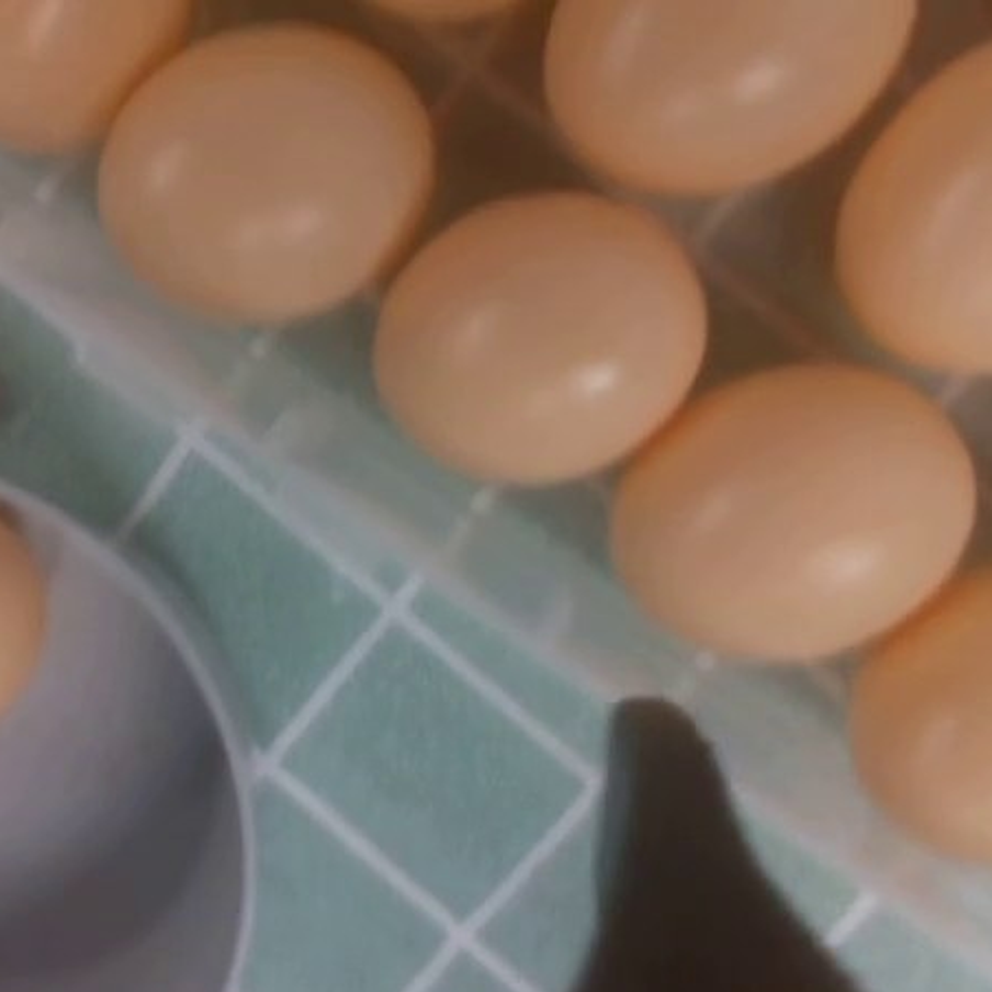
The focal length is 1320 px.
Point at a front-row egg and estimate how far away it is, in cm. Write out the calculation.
Position in the image: (960, 703)
Endpoints: (966, 571), (966, 859)
Size in pixels = 859 − 571 = 288 px
True size ≈ 4.3 cm
Distance = focal length × true size / size in pixels = 1320 × 4.3 / 288 = 19.7 cm
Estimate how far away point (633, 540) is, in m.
0.204
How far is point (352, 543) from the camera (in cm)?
24.3
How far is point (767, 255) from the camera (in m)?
0.223
